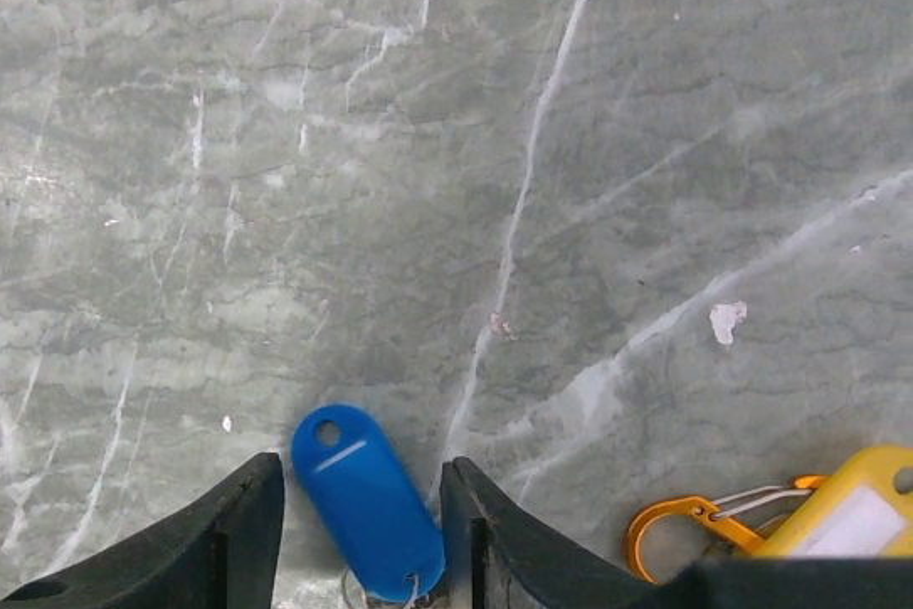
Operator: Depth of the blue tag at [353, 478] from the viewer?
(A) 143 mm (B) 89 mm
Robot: (A) 143 mm
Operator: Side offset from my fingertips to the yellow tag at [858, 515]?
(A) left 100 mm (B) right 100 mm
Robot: (B) right 100 mm
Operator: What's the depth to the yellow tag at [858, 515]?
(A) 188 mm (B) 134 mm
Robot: (B) 134 mm
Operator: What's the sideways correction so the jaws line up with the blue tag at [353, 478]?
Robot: left 4 mm
